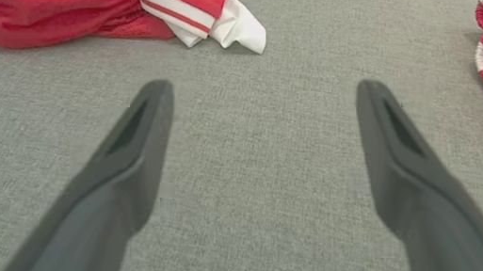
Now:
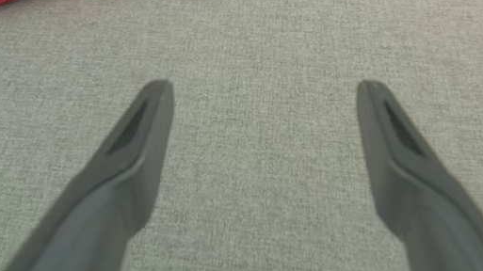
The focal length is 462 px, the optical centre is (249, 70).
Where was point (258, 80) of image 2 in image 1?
[279, 129]
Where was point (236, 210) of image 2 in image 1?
[250, 239]
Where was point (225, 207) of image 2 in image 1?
[240, 236]
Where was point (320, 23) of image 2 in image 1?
[339, 86]
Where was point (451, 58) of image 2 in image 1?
[455, 128]
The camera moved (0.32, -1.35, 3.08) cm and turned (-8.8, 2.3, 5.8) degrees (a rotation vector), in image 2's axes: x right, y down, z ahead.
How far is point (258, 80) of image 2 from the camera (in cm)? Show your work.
Same point in image 1: (279, 129)
Lens distortion: small
With the camera's turn undone = (279, 129) rotated by (8.8, -2.3, -5.8) degrees = (262, 55)
Disparity in y = 55 - 80 = -25 px
Pixels from centre = 55 - 70 = -15 px
Depth = (focal length * move down - pixels from centre * move ahead) / disparity = (462 * (-1.35) - (-15) * 3.08) / (-25) = (-623.7 - (-46.2)) / (-25) = -577.5 / (-25) = 23.1 cm
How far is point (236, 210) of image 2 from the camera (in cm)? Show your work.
Same point in image 1: (250, 239)
Lens distortion: small
With the camera's turn undone = (250, 239) rotated by (8.8, -2.3, -5.8) degrees = (245, 162)
Disparity in y = 162 - 210 = -48 px
Pixels from centre = 162 - 70 = 92 px
Depth = (focal length * move down - pixels from centre * move ahead) / disparity = (462 * (-1.35) - 92 * 3.08) / (-48) = (-623.7 - 283.36) / (-48) = -907.06 / (-48) = 18.9 cm
